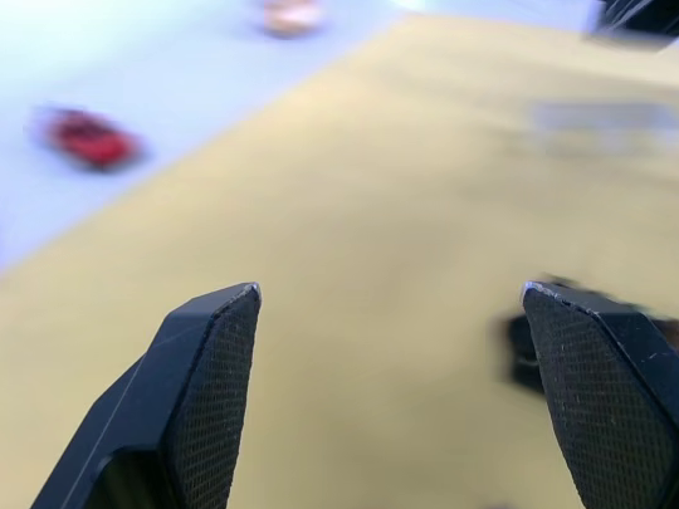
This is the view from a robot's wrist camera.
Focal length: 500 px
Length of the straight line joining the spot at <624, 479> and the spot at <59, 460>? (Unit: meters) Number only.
0.071
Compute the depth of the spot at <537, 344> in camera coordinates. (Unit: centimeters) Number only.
9.7
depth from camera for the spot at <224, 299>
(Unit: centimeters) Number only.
8.4
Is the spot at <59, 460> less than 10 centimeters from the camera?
yes
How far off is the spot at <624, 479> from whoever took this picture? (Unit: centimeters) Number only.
6.4
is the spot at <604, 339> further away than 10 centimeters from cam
no
